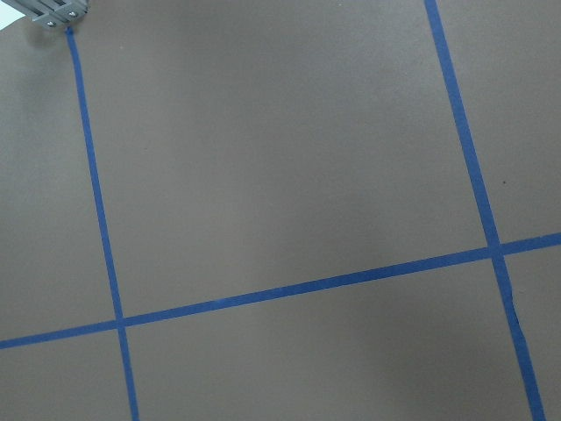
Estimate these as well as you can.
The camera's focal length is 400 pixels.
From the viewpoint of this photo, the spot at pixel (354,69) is 15.8 inches away.
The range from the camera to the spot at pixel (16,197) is 20.2 inches.
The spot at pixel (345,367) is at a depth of 15.2 inches.
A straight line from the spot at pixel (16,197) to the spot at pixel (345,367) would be 17.7 inches long.
